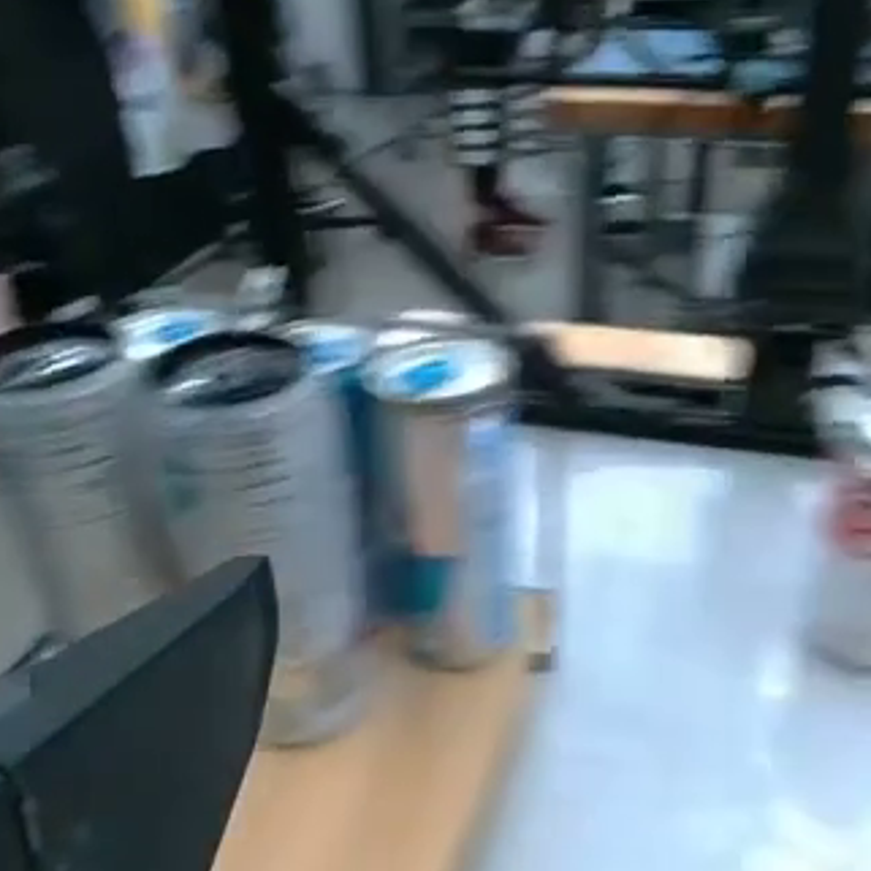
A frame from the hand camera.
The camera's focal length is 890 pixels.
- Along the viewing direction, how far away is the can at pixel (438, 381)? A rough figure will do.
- 32 cm
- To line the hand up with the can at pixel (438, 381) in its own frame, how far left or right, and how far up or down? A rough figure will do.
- 4 cm to the left, 3 cm down
